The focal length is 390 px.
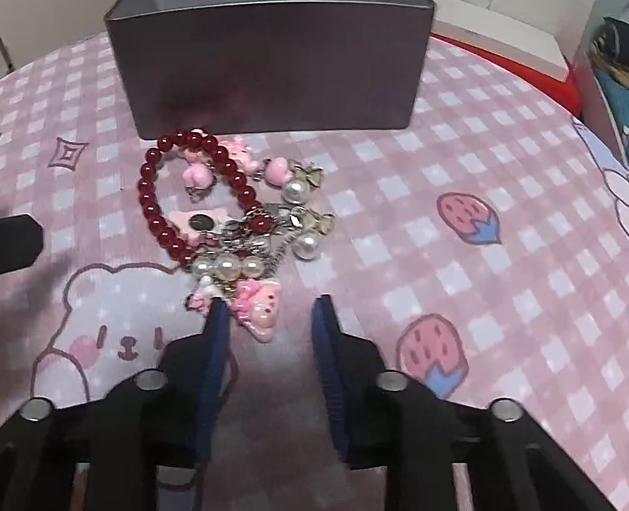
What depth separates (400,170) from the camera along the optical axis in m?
0.174

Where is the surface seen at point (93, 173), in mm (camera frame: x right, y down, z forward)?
(-107, -38, 163)

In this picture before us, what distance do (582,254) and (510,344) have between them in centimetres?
6.8

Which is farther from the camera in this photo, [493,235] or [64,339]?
[493,235]

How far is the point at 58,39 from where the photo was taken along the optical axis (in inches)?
23.16

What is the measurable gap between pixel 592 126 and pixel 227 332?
122.6cm

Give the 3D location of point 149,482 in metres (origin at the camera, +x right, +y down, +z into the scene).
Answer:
(-0.027, 0.040, 0.054)

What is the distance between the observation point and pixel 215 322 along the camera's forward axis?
0.107 meters

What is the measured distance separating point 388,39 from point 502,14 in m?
1.380

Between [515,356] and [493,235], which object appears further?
[493,235]

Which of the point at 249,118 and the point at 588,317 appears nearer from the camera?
the point at 588,317

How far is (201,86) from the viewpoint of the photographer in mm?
155

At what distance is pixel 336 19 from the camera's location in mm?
135

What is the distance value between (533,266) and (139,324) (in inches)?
6.30

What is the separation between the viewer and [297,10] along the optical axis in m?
0.130

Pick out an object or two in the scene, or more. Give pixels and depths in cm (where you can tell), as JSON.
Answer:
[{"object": "red bead bracelet", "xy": [149, 201]}, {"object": "open grey metal tin", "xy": [270, 67], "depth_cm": 15.2}]

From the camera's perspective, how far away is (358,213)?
0.159m

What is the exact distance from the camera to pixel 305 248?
0.471 feet
